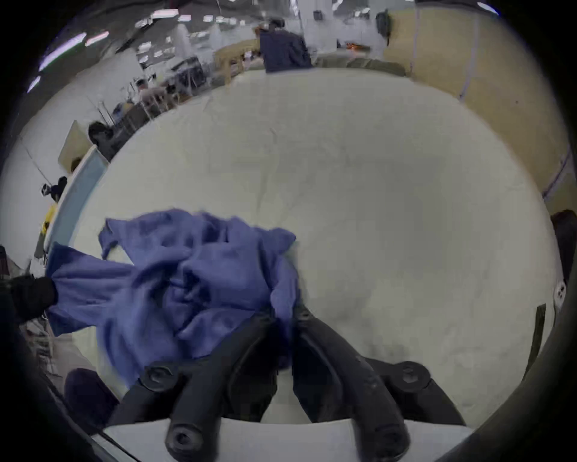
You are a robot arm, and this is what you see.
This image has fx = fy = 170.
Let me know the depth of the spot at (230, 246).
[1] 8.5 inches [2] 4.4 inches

[2]

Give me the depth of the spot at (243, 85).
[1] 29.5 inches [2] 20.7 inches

[2]

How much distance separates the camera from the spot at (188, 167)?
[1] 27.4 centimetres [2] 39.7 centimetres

[1]

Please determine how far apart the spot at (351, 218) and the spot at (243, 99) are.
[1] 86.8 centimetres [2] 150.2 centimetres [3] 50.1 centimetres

[3]

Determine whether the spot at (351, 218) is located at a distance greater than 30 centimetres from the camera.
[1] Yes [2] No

[2]

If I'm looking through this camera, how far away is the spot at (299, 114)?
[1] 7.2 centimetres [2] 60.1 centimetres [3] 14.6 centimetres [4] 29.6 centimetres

[4]

